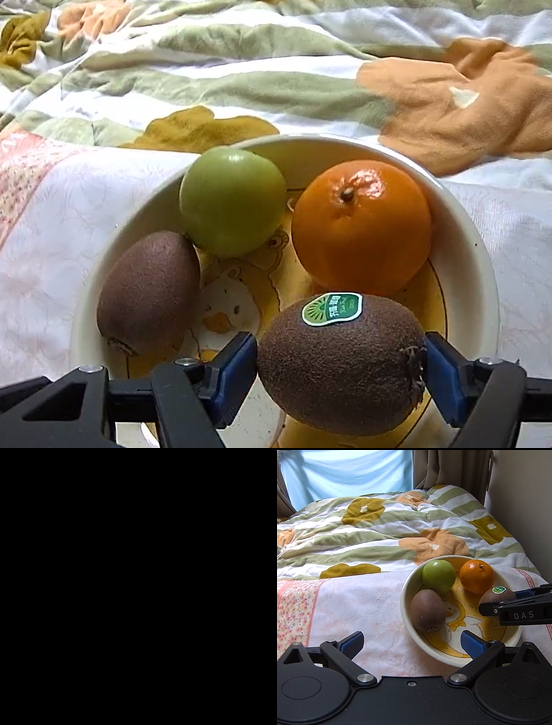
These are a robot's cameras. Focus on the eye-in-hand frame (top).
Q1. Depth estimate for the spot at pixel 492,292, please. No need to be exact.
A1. about 0.15 meters

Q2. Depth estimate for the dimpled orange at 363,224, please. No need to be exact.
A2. about 0.17 meters

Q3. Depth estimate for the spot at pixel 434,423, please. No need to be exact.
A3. about 0.15 meters

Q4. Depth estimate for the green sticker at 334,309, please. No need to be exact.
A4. about 0.13 meters

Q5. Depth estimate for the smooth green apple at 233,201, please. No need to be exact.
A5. about 0.20 meters

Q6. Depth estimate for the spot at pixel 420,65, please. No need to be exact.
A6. about 0.54 meters

